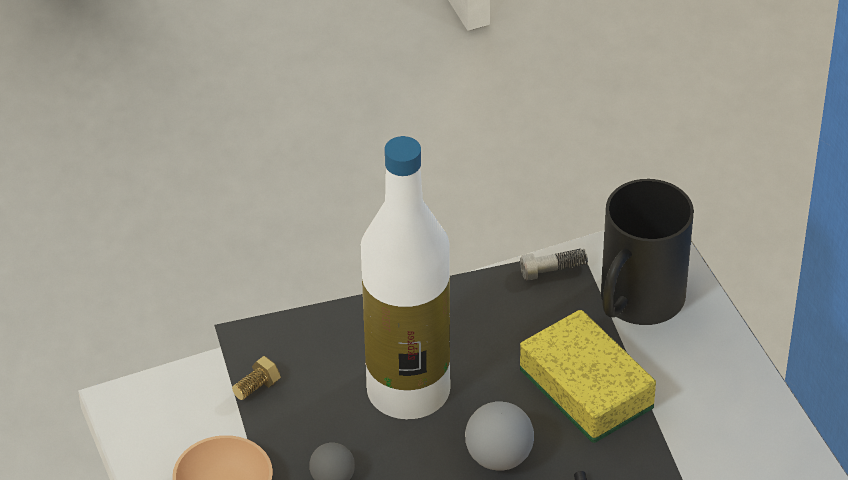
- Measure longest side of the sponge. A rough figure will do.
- ~0.1 m
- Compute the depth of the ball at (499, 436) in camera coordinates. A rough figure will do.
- ~2.2 m
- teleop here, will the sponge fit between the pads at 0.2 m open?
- yep
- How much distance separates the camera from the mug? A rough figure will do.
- ~2.3 m
